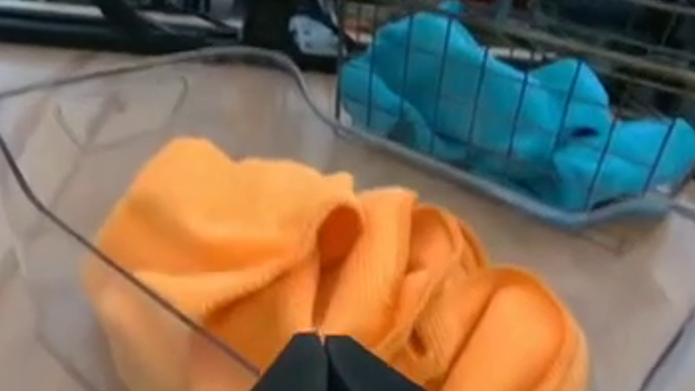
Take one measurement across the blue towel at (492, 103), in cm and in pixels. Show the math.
Real size ~ 24.6 cm
Endpoints: (365, 52), (682, 180)
Size in pixels = sqrt((682 - 365)**2 + (180 - 52)**2) = 342 px
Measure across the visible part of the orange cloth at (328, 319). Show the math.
Real size ~ 18.8 cm
Endpoints: (88, 262), (587, 381)
Size in pixels = sqrt((587 - 88)**2 + (381 - 262)**2) = 513 px
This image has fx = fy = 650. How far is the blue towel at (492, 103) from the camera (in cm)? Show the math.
Depth = focal length * real size / size in pixels = 650 * 24.6 / 342 = 46.8 cm
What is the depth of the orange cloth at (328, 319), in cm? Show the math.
Depth = focal length * real size / size in pixels = 650 * 18.8 / 513 = 23.8 cm
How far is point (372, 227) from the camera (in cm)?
22.9
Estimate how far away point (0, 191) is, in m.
0.404
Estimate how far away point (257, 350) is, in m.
0.204
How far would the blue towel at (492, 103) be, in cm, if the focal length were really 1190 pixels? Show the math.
Depth = focal length * real size / size in pixels = 1190 * 24.6 / 342 = 85.6 cm
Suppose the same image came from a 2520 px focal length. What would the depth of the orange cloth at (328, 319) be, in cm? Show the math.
Depth = focal length * real size / size in pixels = 2520 * 18.8 / 513 = 92.4 cm
